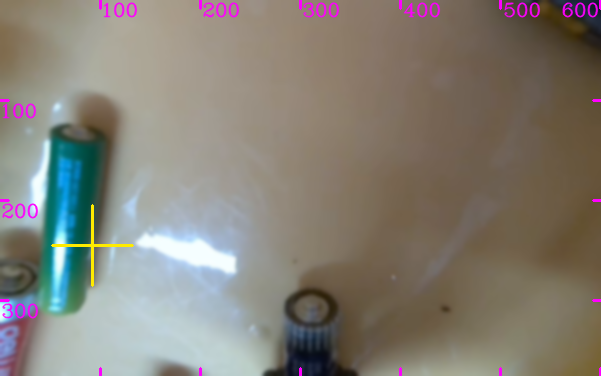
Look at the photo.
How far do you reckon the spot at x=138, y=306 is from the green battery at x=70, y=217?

2.9cm

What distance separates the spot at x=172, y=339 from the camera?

9.6cm

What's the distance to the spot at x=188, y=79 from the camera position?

7.2cm

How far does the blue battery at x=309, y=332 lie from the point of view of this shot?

8.1cm

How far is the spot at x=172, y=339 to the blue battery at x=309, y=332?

4.0cm

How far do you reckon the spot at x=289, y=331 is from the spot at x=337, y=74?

5.5cm

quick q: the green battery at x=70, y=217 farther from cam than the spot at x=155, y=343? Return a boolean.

false

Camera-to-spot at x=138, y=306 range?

9.2cm

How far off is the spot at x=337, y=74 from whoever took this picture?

7.0cm

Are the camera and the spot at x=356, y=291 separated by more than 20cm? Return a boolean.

false

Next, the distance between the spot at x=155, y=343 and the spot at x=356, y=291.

5.6cm

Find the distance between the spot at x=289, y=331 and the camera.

8.4cm

